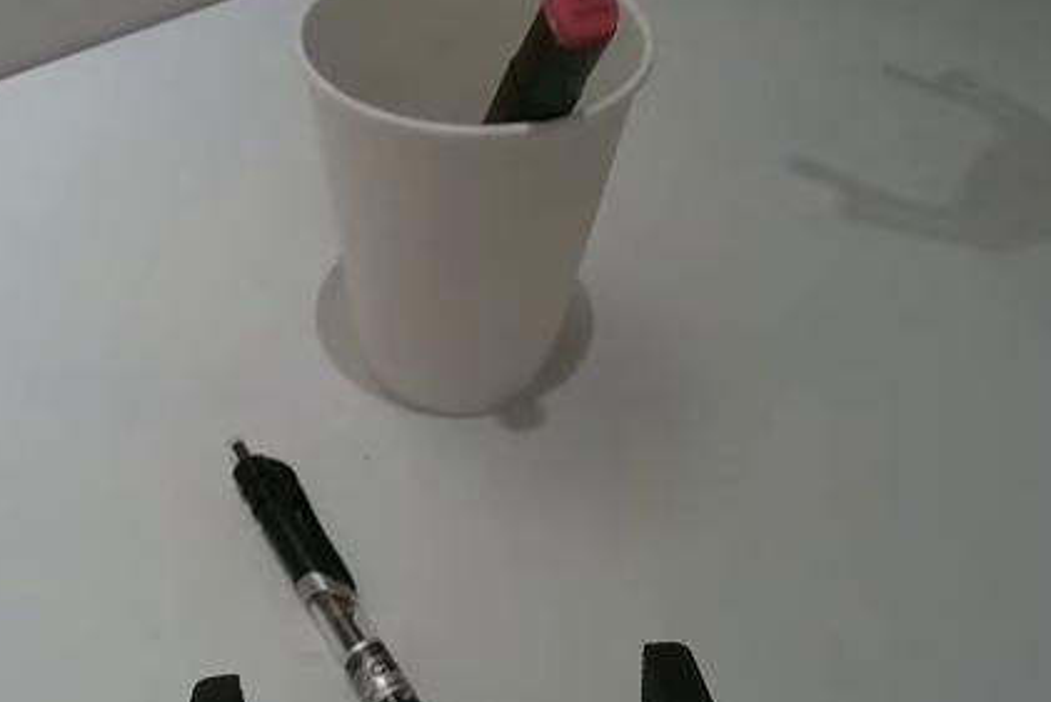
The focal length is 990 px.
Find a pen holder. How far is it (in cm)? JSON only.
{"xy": [463, 231], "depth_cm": 23.8}
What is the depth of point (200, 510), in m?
0.281
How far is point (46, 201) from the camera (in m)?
0.370
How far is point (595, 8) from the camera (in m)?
0.189
